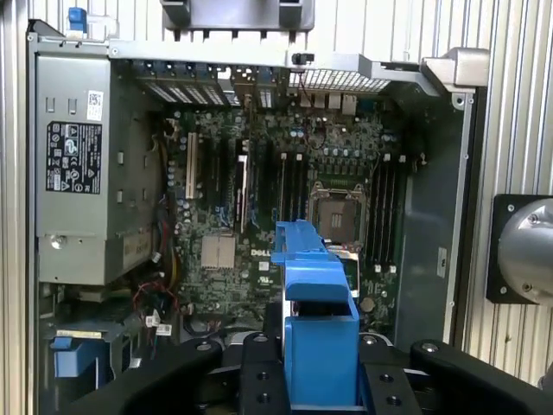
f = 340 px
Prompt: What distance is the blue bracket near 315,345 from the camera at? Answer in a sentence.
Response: It's about 96 millimetres away.

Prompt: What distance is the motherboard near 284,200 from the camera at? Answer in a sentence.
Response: It's about 456 millimetres away.

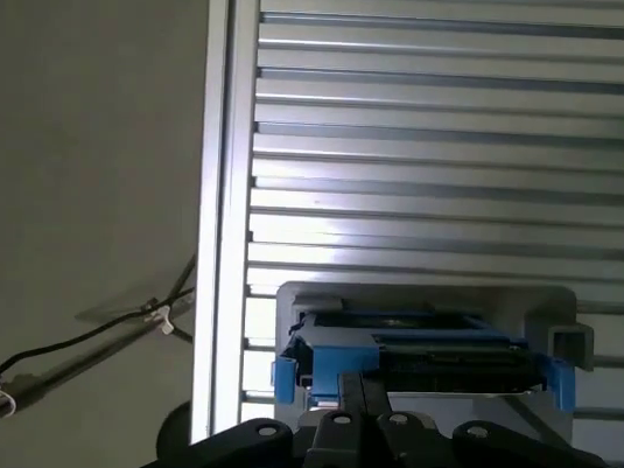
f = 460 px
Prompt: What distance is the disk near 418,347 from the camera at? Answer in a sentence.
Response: It's about 191 millimetres away.

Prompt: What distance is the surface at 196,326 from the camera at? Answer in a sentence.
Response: It's about 331 millimetres away.

